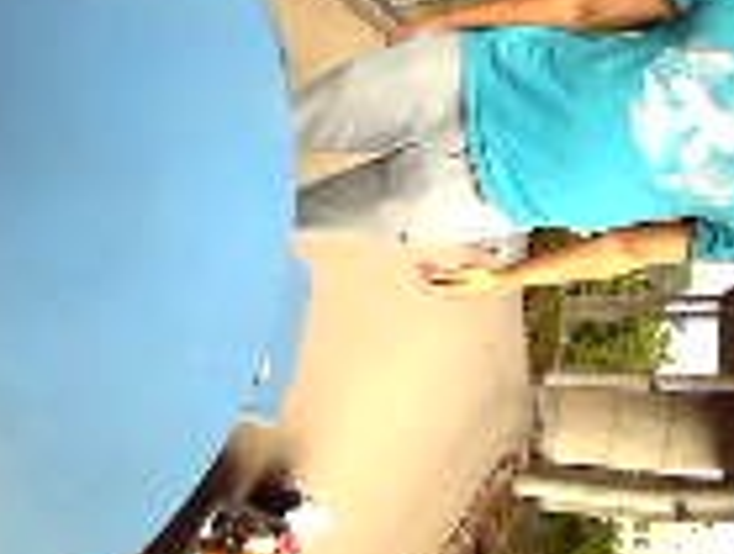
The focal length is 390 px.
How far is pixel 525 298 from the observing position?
23.567 feet

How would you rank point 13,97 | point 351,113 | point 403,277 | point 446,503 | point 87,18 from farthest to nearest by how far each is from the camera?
point 446,503 > point 403,277 > point 351,113 > point 87,18 > point 13,97

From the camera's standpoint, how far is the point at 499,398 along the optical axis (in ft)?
19.07

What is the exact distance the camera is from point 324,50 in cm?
195.0

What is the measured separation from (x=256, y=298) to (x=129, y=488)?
0.932ft

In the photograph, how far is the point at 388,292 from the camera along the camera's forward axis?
2.53m

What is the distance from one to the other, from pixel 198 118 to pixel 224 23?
155 mm

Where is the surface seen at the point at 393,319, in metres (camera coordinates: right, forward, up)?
(0.174, 2.590, -0.273)

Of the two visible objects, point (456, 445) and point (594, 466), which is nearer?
point (456, 445)

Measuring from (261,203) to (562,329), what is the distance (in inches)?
328.21

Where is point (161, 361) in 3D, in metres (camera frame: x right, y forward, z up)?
(-0.218, 0.388, -0.096)

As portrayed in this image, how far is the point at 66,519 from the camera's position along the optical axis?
0.28 m

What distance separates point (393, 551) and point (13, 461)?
3489 mm

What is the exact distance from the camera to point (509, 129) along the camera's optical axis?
2.000ft

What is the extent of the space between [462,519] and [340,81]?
221.32 inches

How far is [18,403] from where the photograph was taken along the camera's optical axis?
24.8 cm

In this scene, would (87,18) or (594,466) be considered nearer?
(87,18)

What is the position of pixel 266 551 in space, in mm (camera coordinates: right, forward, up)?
(-284, 1153, -926)

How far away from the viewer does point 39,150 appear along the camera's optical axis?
256mm

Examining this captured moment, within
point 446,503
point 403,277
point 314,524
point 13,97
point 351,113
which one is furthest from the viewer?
point 446,503

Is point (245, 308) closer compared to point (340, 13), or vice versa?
point (245, 308)

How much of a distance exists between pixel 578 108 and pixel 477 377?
4372 mm

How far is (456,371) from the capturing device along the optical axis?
3.89 metres
